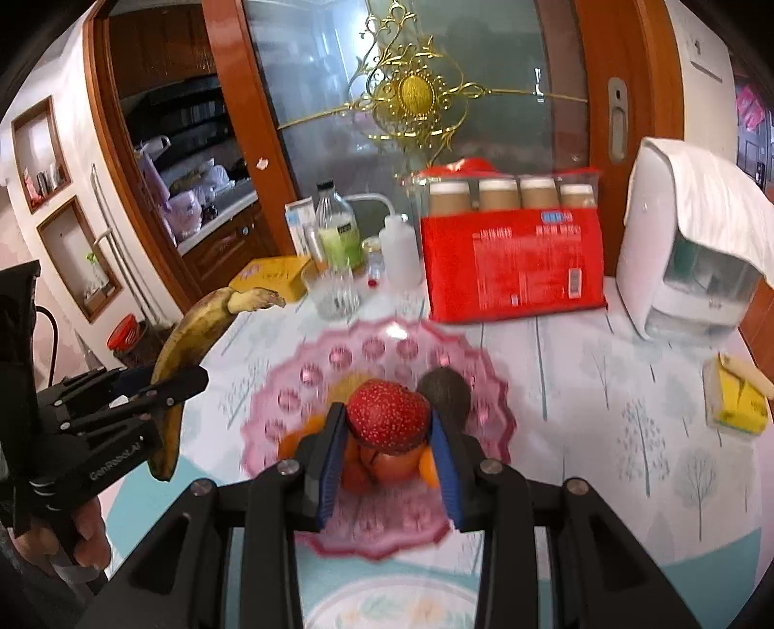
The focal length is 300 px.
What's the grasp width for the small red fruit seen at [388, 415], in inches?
Close to 1.3 inches.
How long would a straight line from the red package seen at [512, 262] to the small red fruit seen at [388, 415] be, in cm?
About 33.0 centimeters.
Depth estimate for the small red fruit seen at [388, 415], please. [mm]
It's 104 millimeters away.
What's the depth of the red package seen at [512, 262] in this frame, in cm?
About 36.2 centimeters from the camera.
